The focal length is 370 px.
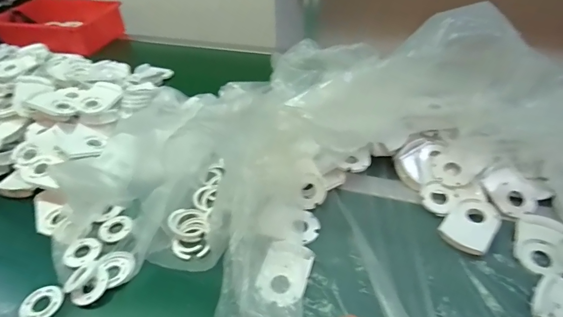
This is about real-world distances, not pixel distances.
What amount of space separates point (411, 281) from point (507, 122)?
276mm

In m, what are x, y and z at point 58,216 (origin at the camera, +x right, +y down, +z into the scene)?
(-0.319, 0.083, 0.524)

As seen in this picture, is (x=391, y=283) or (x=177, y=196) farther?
(x=177, y=196)

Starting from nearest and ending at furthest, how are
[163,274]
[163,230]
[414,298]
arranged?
[414,298], [163,230], [163,274]

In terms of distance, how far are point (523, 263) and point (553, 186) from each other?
125mm

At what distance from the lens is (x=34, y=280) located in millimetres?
457

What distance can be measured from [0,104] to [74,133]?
0.181 meters

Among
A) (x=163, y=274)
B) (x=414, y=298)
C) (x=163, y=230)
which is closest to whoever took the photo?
(x=414, y=298)

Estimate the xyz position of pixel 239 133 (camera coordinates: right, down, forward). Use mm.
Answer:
(-69, -40, 599)

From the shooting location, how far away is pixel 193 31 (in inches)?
57.70

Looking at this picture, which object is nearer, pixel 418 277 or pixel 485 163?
pixel 418 277

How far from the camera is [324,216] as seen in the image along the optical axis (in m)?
0.515

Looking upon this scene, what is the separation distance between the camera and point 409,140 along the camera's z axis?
23.22 inches

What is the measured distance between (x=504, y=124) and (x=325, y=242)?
309mm

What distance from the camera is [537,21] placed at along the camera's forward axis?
194.1 centimetres

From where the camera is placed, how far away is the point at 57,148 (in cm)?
56.3

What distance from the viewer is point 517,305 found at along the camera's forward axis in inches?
16.13

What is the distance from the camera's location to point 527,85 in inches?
19.24

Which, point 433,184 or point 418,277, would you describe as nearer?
point 418,277

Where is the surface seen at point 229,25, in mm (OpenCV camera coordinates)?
(-196, -503, 1390)

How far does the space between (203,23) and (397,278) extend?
129.0cm

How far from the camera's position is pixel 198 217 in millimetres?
521

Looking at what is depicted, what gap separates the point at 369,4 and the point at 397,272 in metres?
1.474
